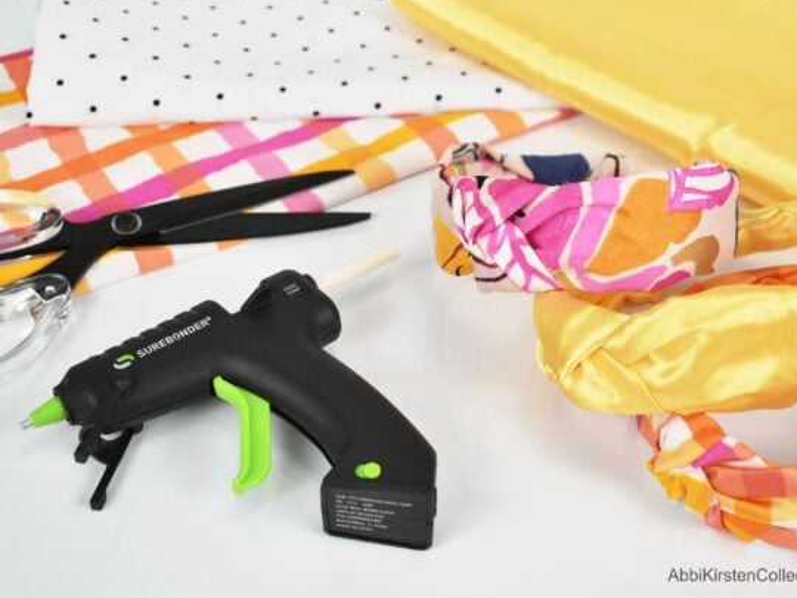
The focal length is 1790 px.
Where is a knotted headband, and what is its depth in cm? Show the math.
Location: (579, 222)
Edges: (434, 216), (735, 228)
Span in the image = sqrt((735 - 434)^2 + (228 - 216)^2) = 301 px
Real span ≈ 13.4 cm
Distance = focal length * real span / span in the image = 1790 * 13.4 / 301 = 79.7 cm
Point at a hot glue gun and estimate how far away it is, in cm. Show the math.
Location: (256, 389)
Edges: (76, 365), (436, 462)
Span in the image = sqrt((436 - 76)^2 + (462 - 365)^2) = 373 px
Real span ≈ 16.0 cm
Distance = focal length * real span / span in the image = 1790 * 16.0 / 373 = 76.8 cm
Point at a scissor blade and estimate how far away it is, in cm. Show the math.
Location: (253, 228)
Edges: (126, 242), (371, 216)
Span in the image = sqrt((371 - 126)^2 + (242 - 216)^2) = 246 px
Real span ≈ 12.4 cm
Distance = focal length * real span / span in the image = 1790 * 12.4 / 246 = 90.2 cm
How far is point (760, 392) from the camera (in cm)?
75.8
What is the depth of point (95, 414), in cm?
75.9
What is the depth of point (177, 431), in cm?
79.0
